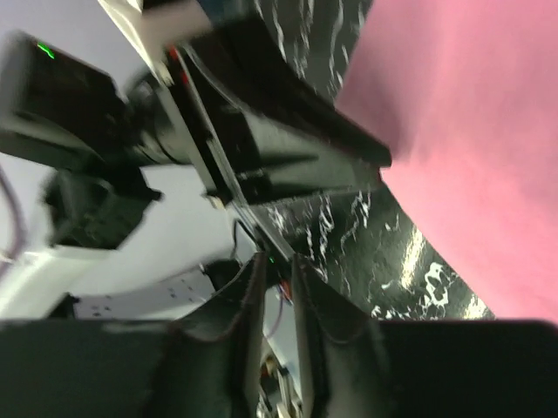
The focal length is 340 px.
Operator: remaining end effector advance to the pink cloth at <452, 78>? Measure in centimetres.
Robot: 7.8 centimetres
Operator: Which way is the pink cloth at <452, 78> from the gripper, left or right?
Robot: right
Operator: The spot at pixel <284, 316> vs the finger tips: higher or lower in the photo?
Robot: lower
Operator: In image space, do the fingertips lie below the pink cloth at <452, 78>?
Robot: yes
